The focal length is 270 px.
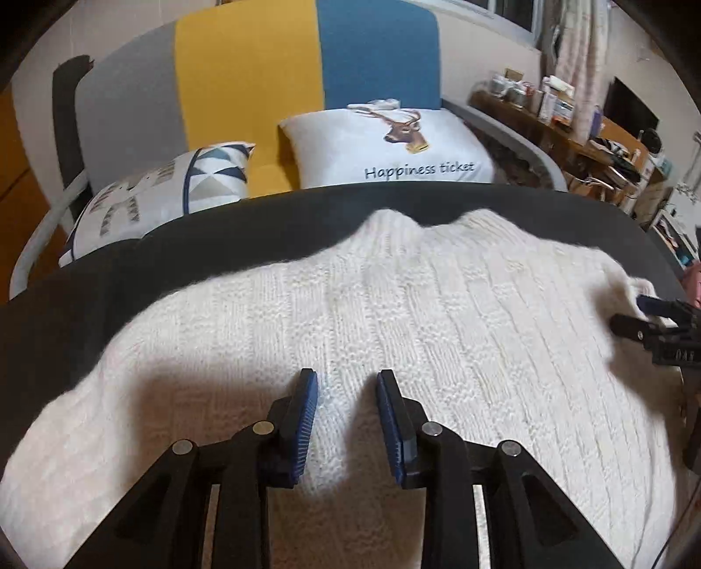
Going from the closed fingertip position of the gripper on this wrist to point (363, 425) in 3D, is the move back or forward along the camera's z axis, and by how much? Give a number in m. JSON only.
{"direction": "back", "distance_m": 0.022}

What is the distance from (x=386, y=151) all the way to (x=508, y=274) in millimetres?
451

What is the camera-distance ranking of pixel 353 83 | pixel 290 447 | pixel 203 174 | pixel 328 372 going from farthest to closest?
pixel 353 83 → pixel 203 174 → pixel 328 372 → pixel 290 447

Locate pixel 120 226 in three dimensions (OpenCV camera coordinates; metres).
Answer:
(-0.434, -0.154, 0.369)

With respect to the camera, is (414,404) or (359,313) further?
(359,313)

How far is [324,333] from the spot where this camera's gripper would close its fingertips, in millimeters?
23

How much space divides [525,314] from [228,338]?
17.3 cm

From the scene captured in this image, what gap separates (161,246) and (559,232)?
404 millimetres

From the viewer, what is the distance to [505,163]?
52.4cm

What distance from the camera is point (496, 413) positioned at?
11.0 cm

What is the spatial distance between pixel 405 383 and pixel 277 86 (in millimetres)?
729

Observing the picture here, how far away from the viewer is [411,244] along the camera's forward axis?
16.5 centimetres

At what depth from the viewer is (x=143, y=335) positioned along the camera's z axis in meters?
0.124

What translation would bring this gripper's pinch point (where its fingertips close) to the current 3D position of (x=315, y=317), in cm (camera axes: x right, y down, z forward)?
(-1.5, -2.8, 0.7)

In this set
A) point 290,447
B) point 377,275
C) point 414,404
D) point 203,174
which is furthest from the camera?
point 203,174

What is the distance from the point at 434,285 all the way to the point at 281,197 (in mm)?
162

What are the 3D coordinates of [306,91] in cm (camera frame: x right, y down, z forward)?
(-10.0, -55.1, 52.9)

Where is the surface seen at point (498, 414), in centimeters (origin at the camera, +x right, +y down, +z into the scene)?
(7.6, 5.4, 11.0)

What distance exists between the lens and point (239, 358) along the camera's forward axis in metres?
0.124

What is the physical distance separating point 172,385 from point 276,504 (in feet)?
0.255

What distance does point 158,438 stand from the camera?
9.8 cm

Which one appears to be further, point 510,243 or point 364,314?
point 510,243

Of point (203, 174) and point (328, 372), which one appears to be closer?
point (328, 372)

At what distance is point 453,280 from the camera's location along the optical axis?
0.152 meters

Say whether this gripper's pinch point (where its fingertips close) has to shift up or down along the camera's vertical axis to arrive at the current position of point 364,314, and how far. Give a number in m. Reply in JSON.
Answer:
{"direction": "up", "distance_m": 0.030}

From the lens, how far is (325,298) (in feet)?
0.469

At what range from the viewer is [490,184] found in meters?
0.268
